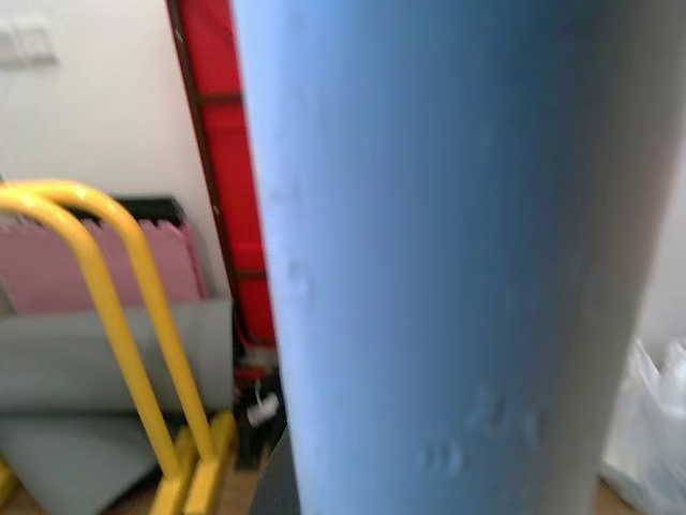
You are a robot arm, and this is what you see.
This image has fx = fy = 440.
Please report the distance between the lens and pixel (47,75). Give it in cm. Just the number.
88
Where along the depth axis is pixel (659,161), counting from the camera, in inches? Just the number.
2
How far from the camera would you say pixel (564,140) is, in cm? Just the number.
3
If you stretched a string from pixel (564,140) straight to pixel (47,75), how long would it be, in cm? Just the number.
110
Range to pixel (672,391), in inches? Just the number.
31
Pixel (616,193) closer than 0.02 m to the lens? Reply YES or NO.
NO.
